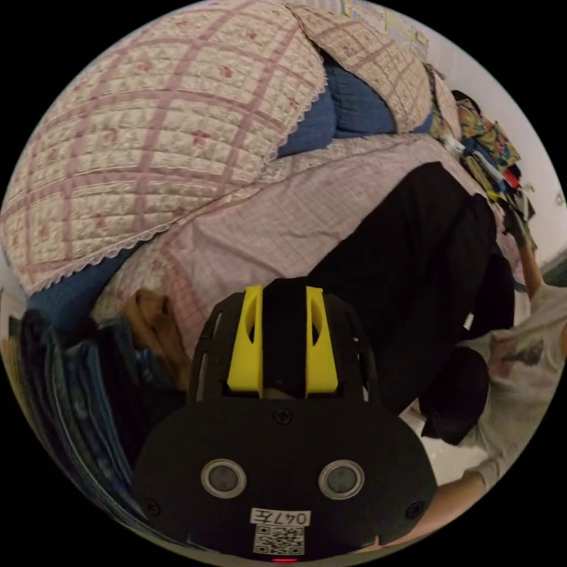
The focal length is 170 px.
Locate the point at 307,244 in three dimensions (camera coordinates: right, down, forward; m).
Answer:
(0.059, -0.121, 0.448)

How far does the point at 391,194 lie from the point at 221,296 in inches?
28.21

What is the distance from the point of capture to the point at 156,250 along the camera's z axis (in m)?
0.456

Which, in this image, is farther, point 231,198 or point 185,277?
point 231,198

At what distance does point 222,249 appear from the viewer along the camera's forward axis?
0.432m

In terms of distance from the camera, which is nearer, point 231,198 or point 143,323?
point 143,323

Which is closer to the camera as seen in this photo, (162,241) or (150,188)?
(150,188)

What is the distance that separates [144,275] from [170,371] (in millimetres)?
332

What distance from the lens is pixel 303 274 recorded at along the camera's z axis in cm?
42.1

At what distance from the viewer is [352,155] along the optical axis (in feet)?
2.007

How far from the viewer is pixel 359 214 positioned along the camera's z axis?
1.599 feet

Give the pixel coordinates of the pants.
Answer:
(413, 248)

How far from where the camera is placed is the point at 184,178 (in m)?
0.361

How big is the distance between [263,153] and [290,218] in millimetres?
256

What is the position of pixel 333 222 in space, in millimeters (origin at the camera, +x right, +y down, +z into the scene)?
(145, -198, 473)

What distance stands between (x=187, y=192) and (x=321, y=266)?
1.487 feet

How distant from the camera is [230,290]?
405mm

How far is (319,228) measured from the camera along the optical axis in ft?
1.526
